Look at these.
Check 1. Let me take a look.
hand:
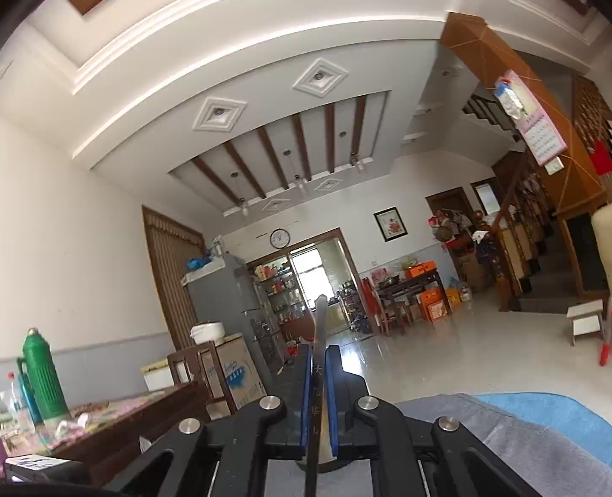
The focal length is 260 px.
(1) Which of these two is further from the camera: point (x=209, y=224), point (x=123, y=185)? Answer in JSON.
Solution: {"estimate": "point (x=209, y=224)"}
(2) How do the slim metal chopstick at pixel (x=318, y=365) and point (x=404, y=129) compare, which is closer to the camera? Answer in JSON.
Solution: {"estimate": "slim metal chopstick at pixel (x=318, y=365)"}
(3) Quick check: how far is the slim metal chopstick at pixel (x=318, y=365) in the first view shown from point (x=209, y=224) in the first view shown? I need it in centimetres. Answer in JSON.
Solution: {"estimate_cm": 427}
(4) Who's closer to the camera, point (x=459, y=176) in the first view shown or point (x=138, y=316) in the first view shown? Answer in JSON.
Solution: {"estimate": "point (x=138, y=316) in the first view shown"}
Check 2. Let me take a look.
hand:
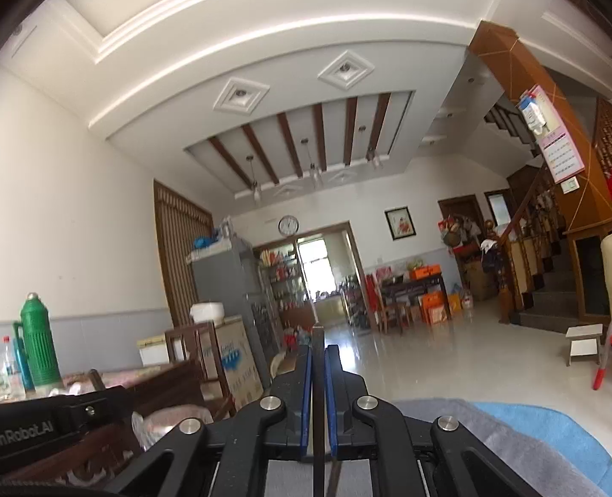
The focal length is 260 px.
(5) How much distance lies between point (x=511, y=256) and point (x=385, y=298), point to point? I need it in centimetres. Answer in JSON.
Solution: {"estimate_cm": 218}
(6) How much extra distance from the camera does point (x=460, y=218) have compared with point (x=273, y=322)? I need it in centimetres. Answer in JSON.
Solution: {"estimate_cm": 87}
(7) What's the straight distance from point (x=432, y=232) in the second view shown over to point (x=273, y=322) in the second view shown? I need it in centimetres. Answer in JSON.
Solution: {"estimate_cm": 318}
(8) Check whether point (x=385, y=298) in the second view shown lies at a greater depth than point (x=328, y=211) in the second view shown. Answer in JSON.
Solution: {"estimate": false}
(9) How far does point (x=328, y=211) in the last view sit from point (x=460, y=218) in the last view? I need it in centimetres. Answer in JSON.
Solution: {"estimate_cm": 254}
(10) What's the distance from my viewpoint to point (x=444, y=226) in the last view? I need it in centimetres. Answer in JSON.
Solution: {"estimate_cm": 434}
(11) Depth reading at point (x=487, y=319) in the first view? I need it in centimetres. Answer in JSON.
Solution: {"estimate_cm": 235}
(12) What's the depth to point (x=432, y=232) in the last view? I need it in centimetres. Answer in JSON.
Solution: {"estimate_cm": 436}
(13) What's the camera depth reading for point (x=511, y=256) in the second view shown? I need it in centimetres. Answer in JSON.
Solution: {"estimate_cm": 220}
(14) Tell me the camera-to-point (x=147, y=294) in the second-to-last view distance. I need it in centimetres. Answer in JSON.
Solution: {"estimate_cm": 209}
